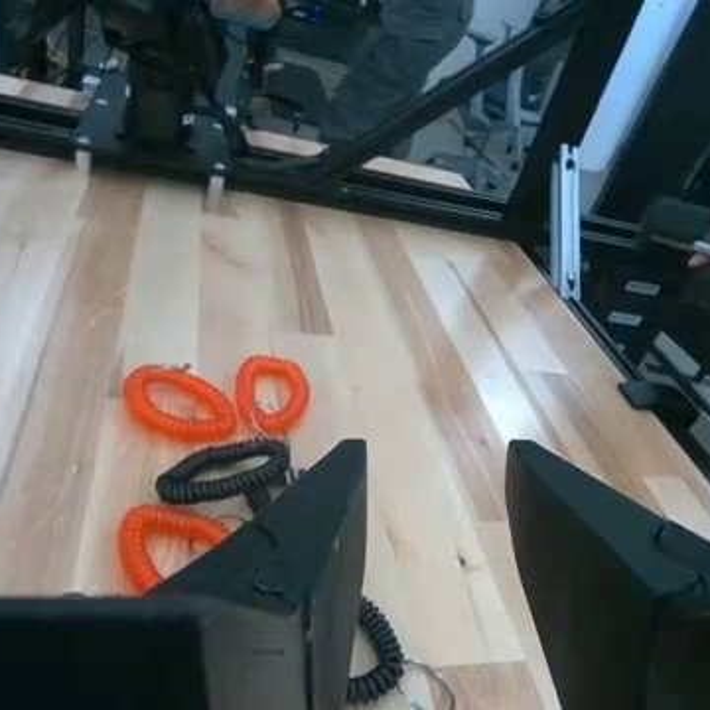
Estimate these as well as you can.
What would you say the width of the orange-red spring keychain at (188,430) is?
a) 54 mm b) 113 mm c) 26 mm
a
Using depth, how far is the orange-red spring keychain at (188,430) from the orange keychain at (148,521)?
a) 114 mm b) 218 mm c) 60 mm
c
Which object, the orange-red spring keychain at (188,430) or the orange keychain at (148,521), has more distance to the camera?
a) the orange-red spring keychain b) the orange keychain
a
